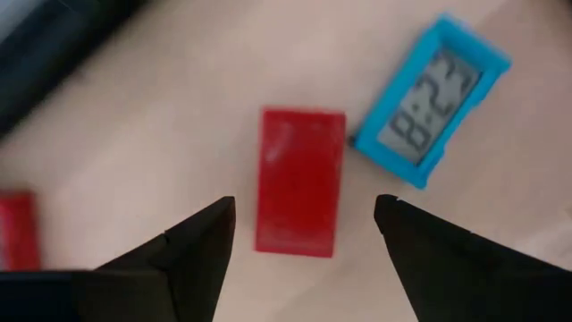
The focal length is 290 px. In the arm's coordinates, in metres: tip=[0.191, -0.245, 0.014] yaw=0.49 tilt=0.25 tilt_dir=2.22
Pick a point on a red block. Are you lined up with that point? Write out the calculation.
Red block: at (299, 182)
Spot straight below the gripper: (311, 200)
Gap right in the image ≈ -0.004 m
Gap up in the image ≈ 0.007 m
Image right, in the arm's axes = (cos(yaw), sin(yaw)) = (cos(0.49), sin(0.49)) = (0.882, 0.471)
Image up, in the arm's axes = (-sin(yaw), cos(yaw)) = (-0.471, 0.882)
Move = gap right × image right + gap up × image up = -0.004 × (0.882, 0.471) + 0.007 × (-0.471, 0.882) = (-0.007, 0.004) m
Target = tip + move = (0.191, -0.245) + (-0.007, 0.004) = (0.184, -0.241) m
Distance to move = √((-0.007)² + 0.004²) = 0.008 m
Lined up (within 0.02 m)? 0.008 < 0.02, so yes
